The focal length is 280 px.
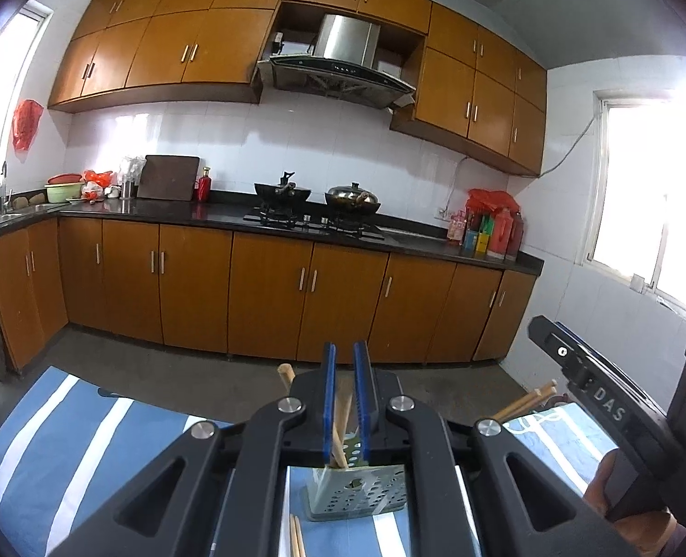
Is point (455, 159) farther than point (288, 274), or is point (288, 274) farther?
point (455, 159)

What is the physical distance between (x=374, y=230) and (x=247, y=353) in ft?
3.39

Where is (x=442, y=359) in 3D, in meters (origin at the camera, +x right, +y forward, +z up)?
(0.654, 1.717, -0.530)

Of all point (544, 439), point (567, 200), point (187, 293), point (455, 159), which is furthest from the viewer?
point (455, 159)

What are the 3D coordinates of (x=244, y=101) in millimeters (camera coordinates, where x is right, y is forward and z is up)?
(-630, 1459, 1134)

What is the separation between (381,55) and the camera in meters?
1.53

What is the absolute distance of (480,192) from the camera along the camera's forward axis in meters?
1.92

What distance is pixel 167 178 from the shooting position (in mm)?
1486

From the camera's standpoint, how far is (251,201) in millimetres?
1695

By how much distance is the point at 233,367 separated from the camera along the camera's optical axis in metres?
1.40

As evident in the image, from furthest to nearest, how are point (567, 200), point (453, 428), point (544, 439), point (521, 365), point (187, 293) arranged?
point (521, 365), point (567, 200), point (187, 293), point (544, 439), point (453, 428)

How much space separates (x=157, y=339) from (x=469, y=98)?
2.36 metres

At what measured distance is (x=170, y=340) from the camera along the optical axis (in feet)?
4.34

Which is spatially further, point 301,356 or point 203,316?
point 301,356

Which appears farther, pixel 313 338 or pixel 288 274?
pixel 313 338

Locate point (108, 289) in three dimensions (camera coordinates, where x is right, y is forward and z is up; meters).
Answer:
(-1.286, 1.151, -0.057)

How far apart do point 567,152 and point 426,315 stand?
5.181 feet

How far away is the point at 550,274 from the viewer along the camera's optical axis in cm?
156.1

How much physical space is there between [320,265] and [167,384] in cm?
98.0

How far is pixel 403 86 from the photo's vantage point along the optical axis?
123.3 centimetres

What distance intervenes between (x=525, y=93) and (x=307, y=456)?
7.819 ft

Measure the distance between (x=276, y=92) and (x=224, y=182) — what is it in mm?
688

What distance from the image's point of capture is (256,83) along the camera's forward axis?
4.137 ft
